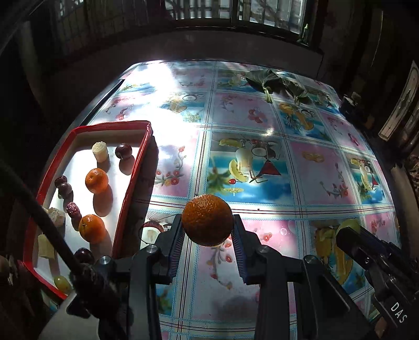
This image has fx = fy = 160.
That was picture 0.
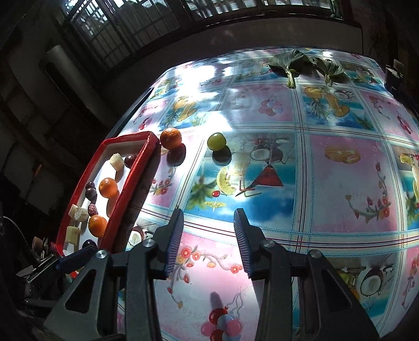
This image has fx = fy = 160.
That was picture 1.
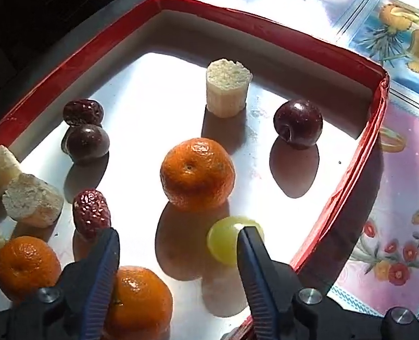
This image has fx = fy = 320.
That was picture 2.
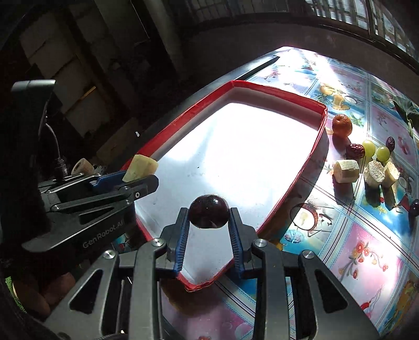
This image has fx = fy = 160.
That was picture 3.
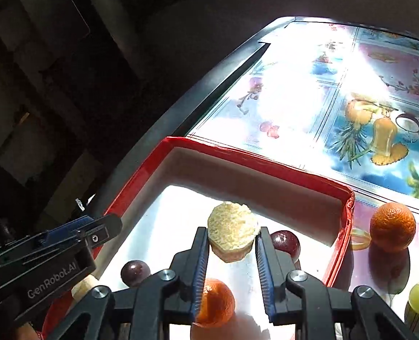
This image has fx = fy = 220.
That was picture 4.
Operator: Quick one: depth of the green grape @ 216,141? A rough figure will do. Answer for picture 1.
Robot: 21 centimetres
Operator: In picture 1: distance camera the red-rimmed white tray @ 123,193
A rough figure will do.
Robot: 21 centimetres
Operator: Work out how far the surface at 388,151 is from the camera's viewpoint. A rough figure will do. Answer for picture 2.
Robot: 17 centimetres
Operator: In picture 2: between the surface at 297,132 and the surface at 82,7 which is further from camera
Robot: the surface at 82,7
